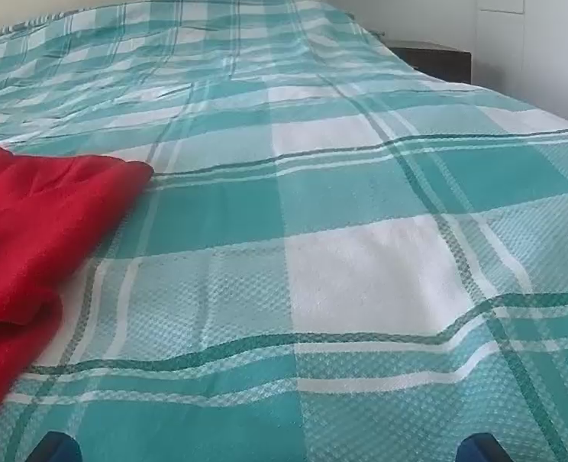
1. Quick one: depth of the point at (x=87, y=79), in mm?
1017 millimetres
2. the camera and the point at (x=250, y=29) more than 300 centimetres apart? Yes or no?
No
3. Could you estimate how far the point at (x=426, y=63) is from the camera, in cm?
142.8 centimetres
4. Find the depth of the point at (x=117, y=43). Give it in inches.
48.8 inches
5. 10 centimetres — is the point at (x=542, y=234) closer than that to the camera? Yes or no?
No
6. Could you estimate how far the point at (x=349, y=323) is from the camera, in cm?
17.3 centimetres
